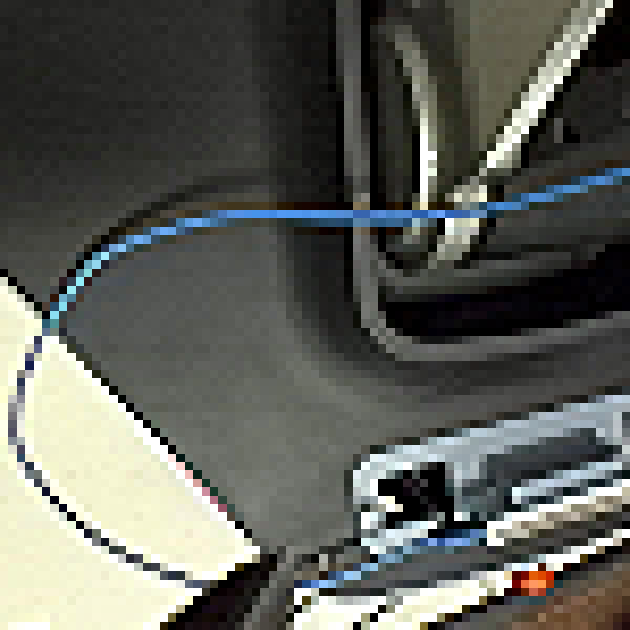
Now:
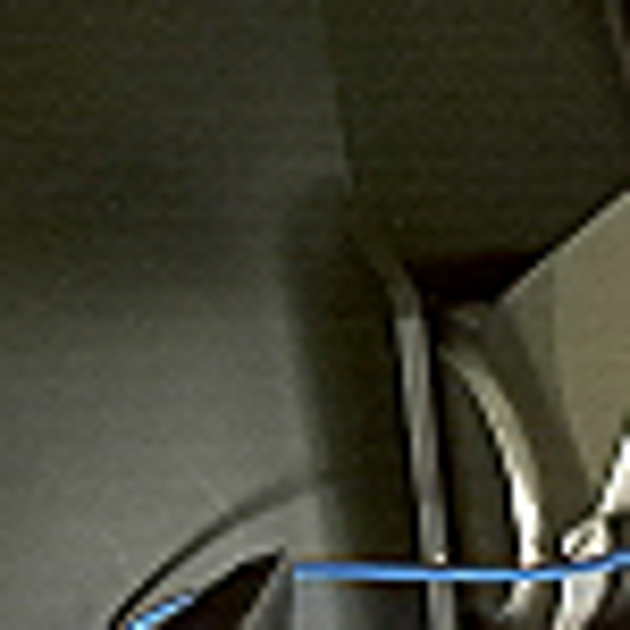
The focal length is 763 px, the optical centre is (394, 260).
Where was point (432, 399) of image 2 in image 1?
[362, 63]
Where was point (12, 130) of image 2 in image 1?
out of view
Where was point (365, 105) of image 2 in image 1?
out of view
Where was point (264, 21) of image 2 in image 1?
out of view
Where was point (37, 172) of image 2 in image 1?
out of view
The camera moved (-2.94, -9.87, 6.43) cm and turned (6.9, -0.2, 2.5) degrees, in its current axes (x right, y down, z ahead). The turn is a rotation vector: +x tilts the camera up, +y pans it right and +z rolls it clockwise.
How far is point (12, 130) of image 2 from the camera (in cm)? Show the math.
Same point in image 1: out of view, so can't triangulate
Depth by eye ~ 28.3 cm
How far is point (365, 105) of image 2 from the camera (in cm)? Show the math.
Same point in image 1: out of view, so can't triangulate
Depth by eye ~ 32.7 cm
